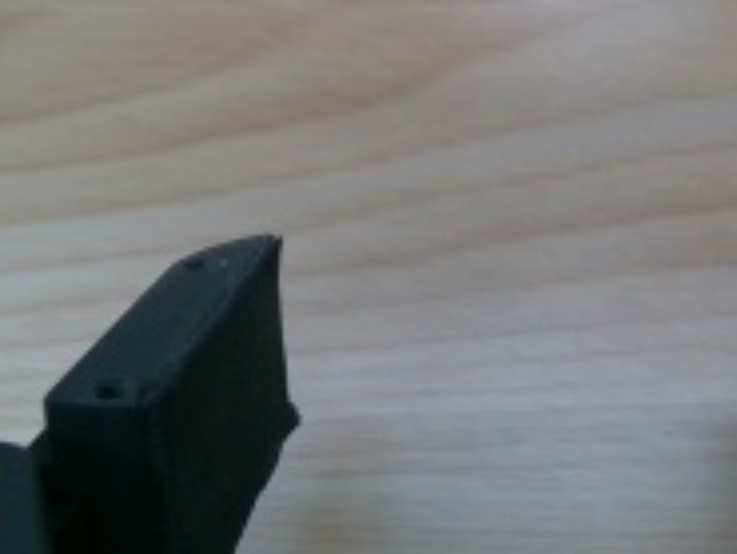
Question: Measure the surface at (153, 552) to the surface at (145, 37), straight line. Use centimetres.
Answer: Approx. 11.4 centimetres

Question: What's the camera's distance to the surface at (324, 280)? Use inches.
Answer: Approx. 5.3 inches

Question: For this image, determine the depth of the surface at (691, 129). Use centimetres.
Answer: Approx. 13.8 centimetres

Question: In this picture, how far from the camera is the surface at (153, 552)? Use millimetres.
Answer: Approx. 72 millimetres

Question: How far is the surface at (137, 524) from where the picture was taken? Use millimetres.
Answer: Approx. 71 millimetres

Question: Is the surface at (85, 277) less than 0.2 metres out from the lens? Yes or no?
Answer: Yes

